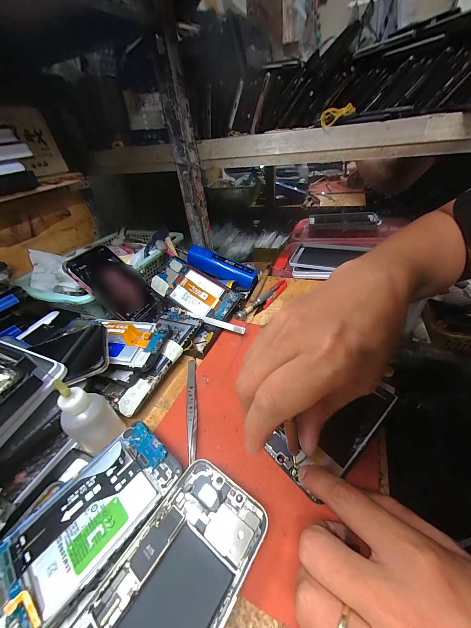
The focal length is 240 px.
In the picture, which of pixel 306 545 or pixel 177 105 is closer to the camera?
pixel 306 545

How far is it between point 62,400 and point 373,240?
66.2 cm

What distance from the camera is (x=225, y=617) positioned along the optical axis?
13.4cm

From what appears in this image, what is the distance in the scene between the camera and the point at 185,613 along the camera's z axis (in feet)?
0.455

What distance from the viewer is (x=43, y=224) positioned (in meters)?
0.419

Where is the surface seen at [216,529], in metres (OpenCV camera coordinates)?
(-0.013, 0.146, 0.164)

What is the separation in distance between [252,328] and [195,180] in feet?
0.819

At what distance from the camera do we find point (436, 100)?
308 mm

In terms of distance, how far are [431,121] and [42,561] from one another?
0.529 metres

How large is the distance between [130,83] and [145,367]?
1.381 feet

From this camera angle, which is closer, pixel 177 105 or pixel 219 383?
pixel 219 383

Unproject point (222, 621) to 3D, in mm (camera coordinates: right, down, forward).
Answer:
(-7, 169, 133)

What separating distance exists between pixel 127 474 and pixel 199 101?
499 millimetres

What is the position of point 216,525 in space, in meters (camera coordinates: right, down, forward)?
(-0.013, 0.145, 0.165)

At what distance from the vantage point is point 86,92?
0.365 meters

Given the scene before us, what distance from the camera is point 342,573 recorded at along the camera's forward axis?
0.125 m

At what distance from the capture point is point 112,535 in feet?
0.546

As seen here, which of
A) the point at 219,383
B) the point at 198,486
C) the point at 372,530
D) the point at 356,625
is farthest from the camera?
the point at 219,383

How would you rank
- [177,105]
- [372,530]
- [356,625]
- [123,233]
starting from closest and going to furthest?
[356,625]
[372,530]
[177,105]
[123,233]

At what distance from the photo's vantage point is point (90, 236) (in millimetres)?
500

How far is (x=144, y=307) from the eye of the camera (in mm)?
368

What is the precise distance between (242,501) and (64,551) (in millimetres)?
123

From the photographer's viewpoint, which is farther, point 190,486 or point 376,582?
point 190,486
